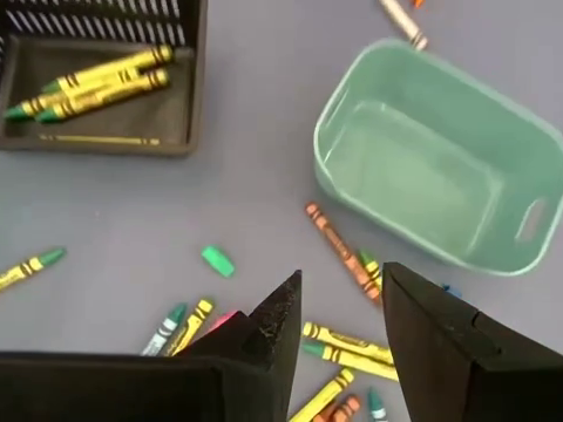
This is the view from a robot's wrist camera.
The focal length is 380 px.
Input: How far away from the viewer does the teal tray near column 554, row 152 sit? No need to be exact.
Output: 0.24 metres
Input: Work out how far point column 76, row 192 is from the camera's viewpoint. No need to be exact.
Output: 0.26 metres
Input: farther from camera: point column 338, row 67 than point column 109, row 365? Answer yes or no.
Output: yes
